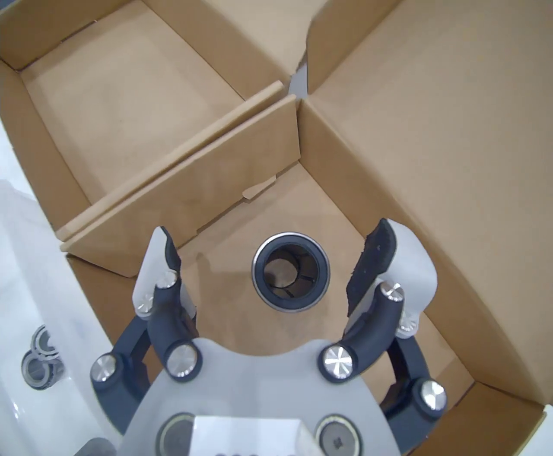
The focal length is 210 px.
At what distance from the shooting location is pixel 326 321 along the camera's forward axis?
0.613 ft

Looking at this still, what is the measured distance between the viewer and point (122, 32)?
252 millimetres

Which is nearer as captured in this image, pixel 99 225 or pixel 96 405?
pixel 99 225

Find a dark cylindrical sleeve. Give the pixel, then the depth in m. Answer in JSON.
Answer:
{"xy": [290, 276], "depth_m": 0.193}

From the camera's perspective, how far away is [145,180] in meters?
0.144

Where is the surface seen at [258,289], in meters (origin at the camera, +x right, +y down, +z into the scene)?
(-0.008, 0.044, 0.129)

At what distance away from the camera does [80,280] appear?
0.434 feet

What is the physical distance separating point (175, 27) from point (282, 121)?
219mm

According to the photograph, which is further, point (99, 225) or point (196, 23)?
point (196, 23)

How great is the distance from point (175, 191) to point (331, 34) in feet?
0.483

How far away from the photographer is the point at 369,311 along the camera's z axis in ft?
0.241

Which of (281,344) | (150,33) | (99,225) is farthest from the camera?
(150,33)

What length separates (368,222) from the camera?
0.575 feet

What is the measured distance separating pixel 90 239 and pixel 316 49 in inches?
7.74

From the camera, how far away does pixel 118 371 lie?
64mm

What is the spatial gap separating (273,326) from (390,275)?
0.461 ft

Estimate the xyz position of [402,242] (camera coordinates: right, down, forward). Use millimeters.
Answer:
(54, 10, 83)

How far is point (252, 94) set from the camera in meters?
0.208
